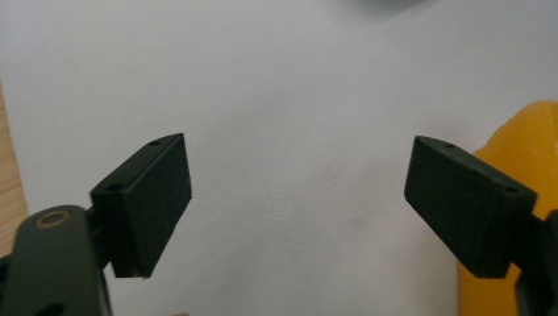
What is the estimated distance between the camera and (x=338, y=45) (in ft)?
0.760

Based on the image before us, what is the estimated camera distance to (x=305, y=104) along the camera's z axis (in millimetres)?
202

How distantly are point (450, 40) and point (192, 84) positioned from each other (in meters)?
0.209

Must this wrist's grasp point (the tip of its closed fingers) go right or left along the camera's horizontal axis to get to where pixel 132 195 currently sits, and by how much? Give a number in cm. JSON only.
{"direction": "left", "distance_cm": 4.2}

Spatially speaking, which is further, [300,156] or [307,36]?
[307,36]

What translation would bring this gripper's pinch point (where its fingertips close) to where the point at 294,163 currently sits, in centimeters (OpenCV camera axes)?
(0.5, 0.8, 7.2)

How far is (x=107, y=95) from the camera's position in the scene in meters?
0.211

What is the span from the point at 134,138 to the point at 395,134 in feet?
0.570

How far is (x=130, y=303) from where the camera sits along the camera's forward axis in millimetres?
142

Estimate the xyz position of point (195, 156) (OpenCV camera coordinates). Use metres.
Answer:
(-0.054, -0.001, 0.184)

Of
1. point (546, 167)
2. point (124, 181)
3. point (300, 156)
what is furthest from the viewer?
point (300, 156)

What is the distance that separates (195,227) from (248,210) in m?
0.031

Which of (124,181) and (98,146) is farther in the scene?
(98,146)

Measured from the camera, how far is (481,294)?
0.123 meters

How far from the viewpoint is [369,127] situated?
19.2cm

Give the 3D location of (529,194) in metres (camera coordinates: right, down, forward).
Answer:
(0.060, 0.009, 0.068)

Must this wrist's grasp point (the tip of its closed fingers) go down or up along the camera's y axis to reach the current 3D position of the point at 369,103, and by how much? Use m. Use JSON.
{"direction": "up", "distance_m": 0.034}

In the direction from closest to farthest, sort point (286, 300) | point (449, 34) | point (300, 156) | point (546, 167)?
point (546, 167) → point (286, 300) → point (300, 156) → point (449, 34)

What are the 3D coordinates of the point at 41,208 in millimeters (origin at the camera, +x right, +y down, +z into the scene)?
(-140, 30, 167)

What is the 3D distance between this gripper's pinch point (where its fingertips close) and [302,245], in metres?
0.071

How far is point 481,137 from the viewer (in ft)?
0.608

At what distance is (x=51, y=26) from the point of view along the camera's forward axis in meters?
0.250

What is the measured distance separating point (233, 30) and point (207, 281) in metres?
0.197

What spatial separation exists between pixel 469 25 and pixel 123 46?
29.1 cm

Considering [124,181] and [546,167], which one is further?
[546,167]

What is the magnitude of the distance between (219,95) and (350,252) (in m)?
0.138

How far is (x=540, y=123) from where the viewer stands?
115mm
